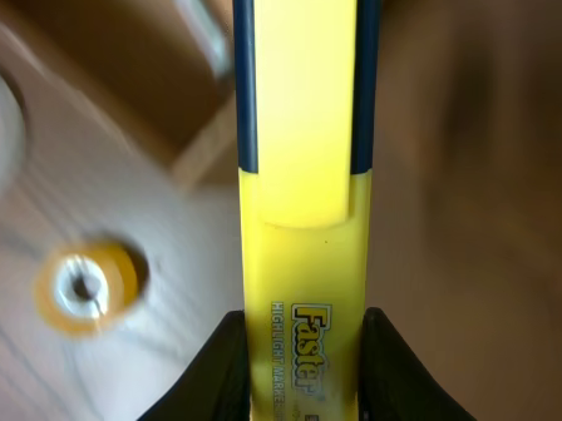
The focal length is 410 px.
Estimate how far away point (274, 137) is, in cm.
6.5
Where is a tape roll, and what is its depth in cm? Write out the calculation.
Position in the image: (85, 283)
Edges: (34, 298), (138, 283)
Size in the image = √((138 − 34)² + (298 − 283)²) = 105 px
True size ≈ 6.8 cm
Depth = focal length × true size / size in the image = 410 × 6.8 / 105 = 26.6 cm
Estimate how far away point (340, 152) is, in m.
0.065
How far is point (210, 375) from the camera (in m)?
0.064
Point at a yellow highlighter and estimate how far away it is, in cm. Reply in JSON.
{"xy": [306, 9], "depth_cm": 6.0}
